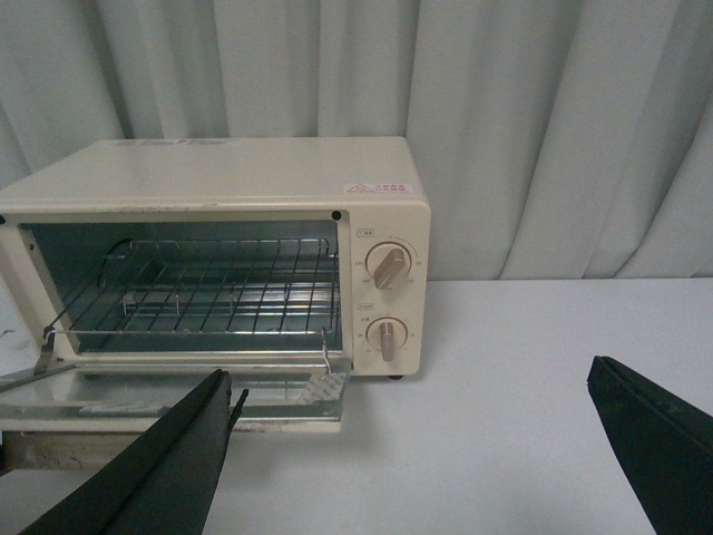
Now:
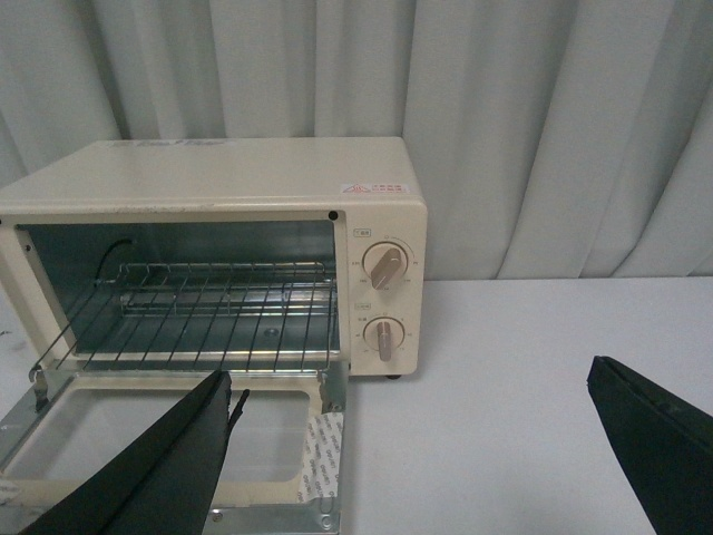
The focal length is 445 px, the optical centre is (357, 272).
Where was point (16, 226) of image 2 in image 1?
[19, 225]
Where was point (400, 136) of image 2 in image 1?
[403, 136]
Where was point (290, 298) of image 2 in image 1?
[292, 297]
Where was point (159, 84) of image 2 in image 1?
[163, 83]
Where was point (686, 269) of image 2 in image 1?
[689, 270]
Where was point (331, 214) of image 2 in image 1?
[334, 214]
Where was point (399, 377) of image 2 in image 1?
[401, 377]
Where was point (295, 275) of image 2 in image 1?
[298, 275]
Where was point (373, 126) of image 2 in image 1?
[376, 126]
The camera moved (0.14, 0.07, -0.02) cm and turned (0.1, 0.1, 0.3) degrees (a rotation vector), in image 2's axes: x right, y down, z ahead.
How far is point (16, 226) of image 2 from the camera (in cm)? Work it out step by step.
Same point in image 1: (19, 225)
Lens distortion: small
With the camera's turn undone = (19, 225) rotated by (-0.1, -0.1, -0.3) degrees = (18, 227)
Parallax in x = 18 - 16 = 2 px, too small to triangulate
Depth ≈ 34.7 cm
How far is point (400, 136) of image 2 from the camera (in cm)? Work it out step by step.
Same point in image 1: (403, 136)
Lens distortion: small
With the camera's turn undone = (403, 136) rotated by (-0.1, -0.1, -0.3) degrees = (401, 137)
Parallax in x = 401 - 400 = 1 px, too small to triangulate
Depth ≈ 51.4 cm
